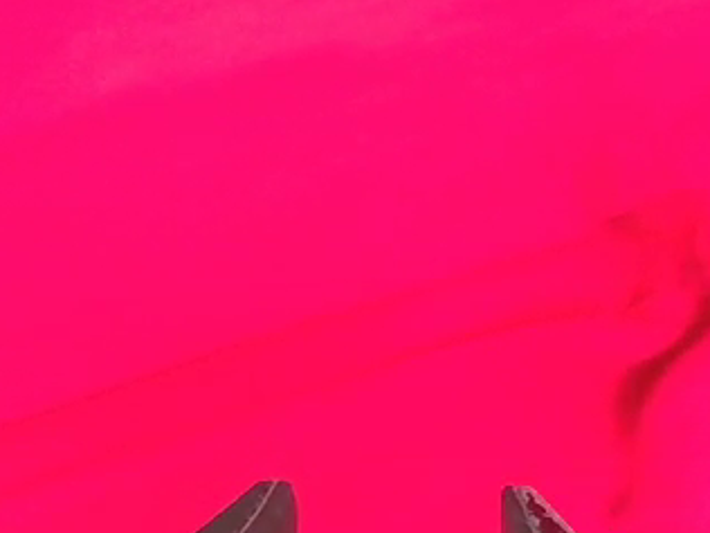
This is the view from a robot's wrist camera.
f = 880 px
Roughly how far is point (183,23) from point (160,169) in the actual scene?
3.3 centimetres
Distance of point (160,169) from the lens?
21.1 centimetres
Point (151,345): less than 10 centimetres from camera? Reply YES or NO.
NO
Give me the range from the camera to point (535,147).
22.1 centimetres
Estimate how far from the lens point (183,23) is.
21.1 centimetres
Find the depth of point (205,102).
21.2 centimetres
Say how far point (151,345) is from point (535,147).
10.6 centimetres
